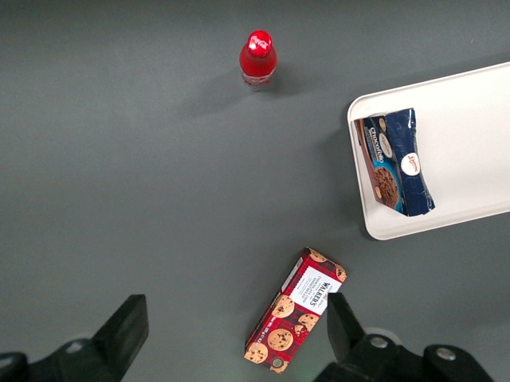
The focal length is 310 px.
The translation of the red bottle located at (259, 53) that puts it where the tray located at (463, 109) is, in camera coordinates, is 13 in to the right, 1 in down and 6 in forward.
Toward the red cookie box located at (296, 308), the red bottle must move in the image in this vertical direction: down.
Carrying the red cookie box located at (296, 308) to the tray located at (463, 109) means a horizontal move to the right in the frame.
